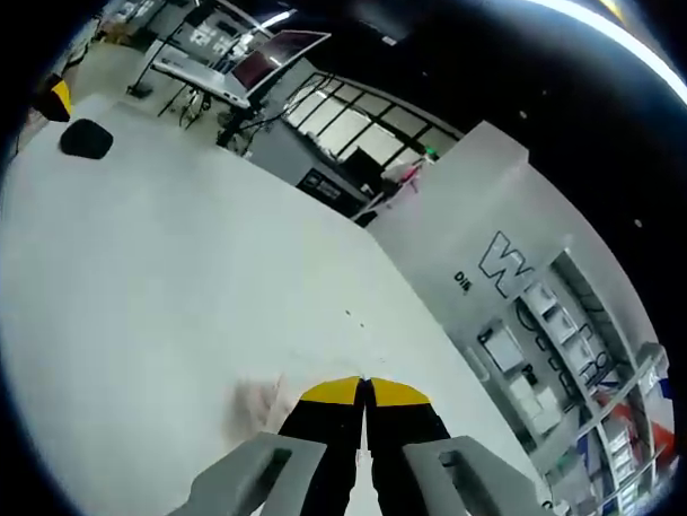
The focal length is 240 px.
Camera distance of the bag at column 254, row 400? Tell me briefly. Around 0.17 m.
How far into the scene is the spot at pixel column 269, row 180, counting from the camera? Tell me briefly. 0.61 m from the camera.
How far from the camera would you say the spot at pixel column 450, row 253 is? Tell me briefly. 2.50 m, roughly.
